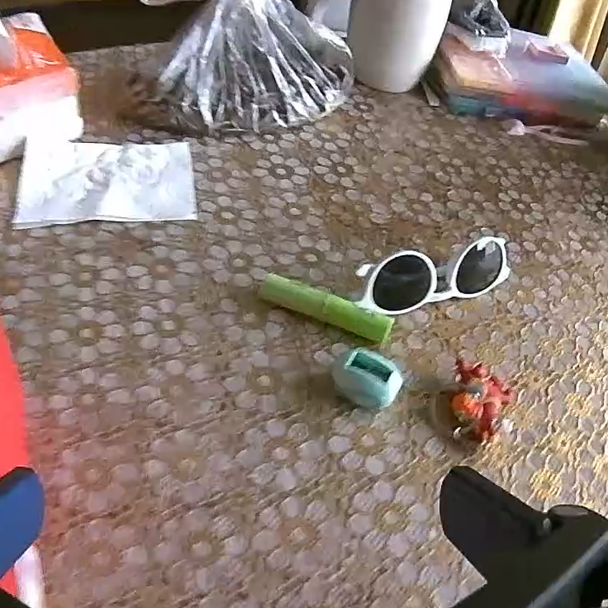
Operator: Which lies at the greater depth: the white napkin at (68, 182) or the figurine at (481, 395)?
Robot: The white napkin is further.
Operator: Please compute the straight-line distance between the green tube at (301, 298) and the white napkin at (68, 182). I need it in centimeters.
Robot: ~19.4 cm
Operator: Longest visible extent of the white napkin at (68, 182) in centimeters?
Robot: I'd put the white napkin at (68, 182) at 12.9 cm.
